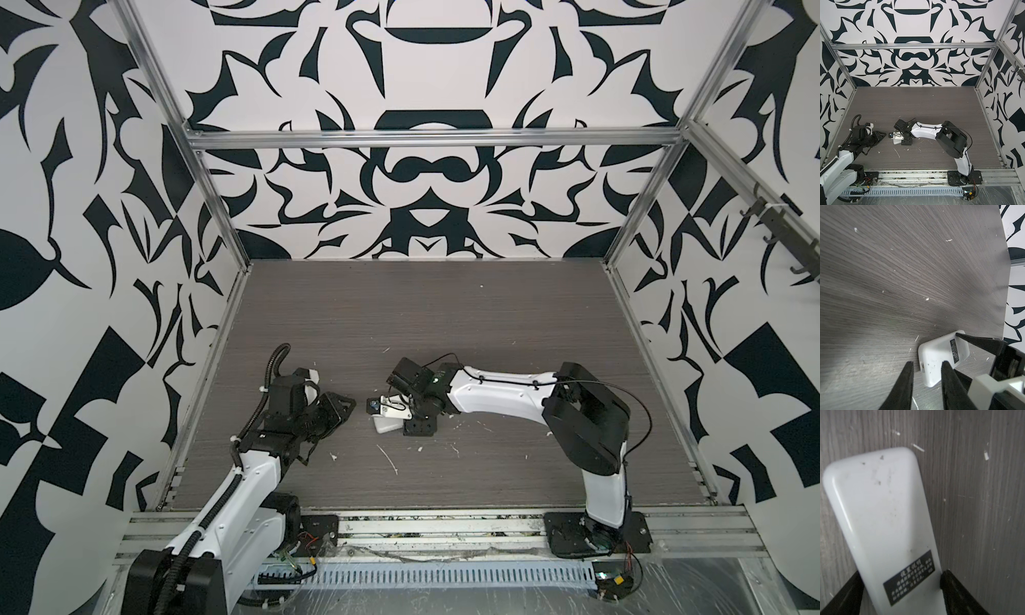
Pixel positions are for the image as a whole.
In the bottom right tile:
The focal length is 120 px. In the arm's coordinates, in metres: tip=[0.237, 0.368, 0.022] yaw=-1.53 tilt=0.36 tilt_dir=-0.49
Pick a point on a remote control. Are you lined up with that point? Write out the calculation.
Remote control: at (883, 512)
Where the gripper would land: (902, 576)
Gap right in the image ≈ -0.014 m
Gap up in the image ≈ 0.051 m
Image right, in the arm's axes = (cos(yaw), sin(yaw)) = (cos(-1.53), sin(-1.53)) = (0.041, -0.999)
Image up, in the arm's axes = (-sin(yaw), cos(yaw)) = (0.999, 0.041)
Move = gap right × image right + gap up × image up = -0.014 × (0.041, -0.999) + 0.051 × (0.999, 0.041) = (0.050, 0.016) m
Goal = tip + move = (0.237, 0.368) + (0.050, 0.016) = (0.287, 0.384) m
Distance to move = √(0.050² + 0.016²) = 0.052 m
Lined up (within 0.02 m)? 0.052 ≥ 0.02, so no
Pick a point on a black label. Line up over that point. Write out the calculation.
Black label: at (909, 577)
Where the gripper would land: (902, 576)
Gap right in the image ≈ 0.000 m
Gap up in the image ≈ 0.012 m
Image right, in the arm's axes = (cos(yaw), sin(yaw)) = (cos(-1.53), sin(-1.53)) = (0.041, -0.999)
Image up, in the arm's axes = (-sin(yaw), cos(yaw)) = (0.999, 0.041)
Move = gap right × image right + gap up × image up = 0.000 × (0.041, -0.999) + 0.012 × (0.999, 0.041) = (0.012, 0.000) m
Goal = tip + move = (0.237, 0.368) + (0.012, 0.000) = (0.249, 0.368) m
Distance to move = √(0.012² + 0.000²) = 0.012 m
Lined up before moving (within 0.02 m)? 0.012 < 0.02, so yes
